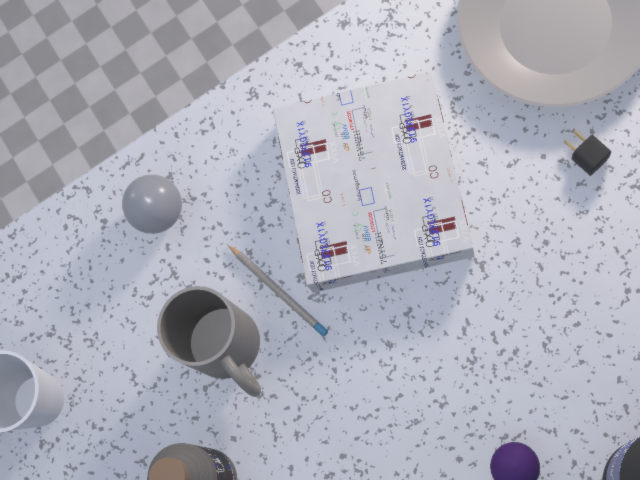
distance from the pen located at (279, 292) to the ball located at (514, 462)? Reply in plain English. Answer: Looks like 26.6 cm.
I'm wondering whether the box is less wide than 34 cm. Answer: Yes.
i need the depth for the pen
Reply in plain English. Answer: 104.9 cm.
